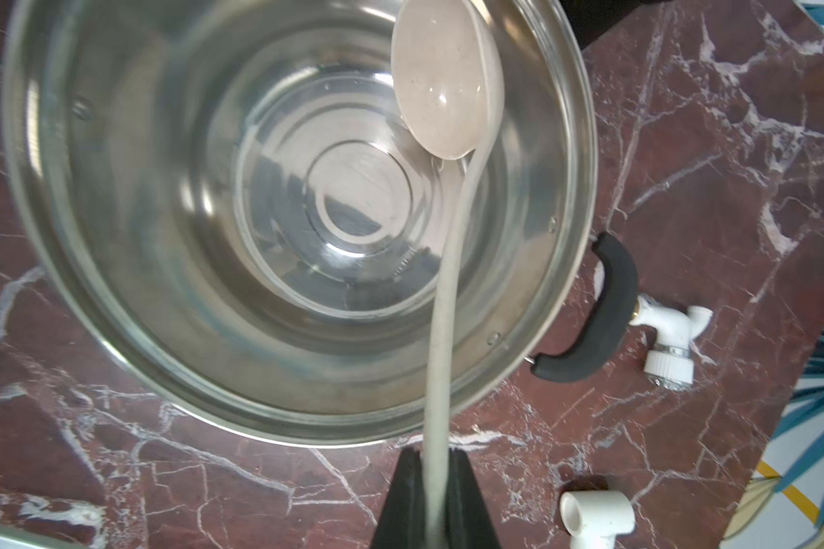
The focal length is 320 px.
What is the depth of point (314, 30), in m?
0.21
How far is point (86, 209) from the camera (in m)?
0.14
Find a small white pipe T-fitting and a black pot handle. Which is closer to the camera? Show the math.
Small white pipe T-fitting: at (597, 514), depth ≈ 30.7 cm
Black pot handle: at (569, 367), depth ≈ 18.1 cm
Comparison: 18.1 < 30.7
Closer to the camera: black pot handle
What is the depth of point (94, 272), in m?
0.14
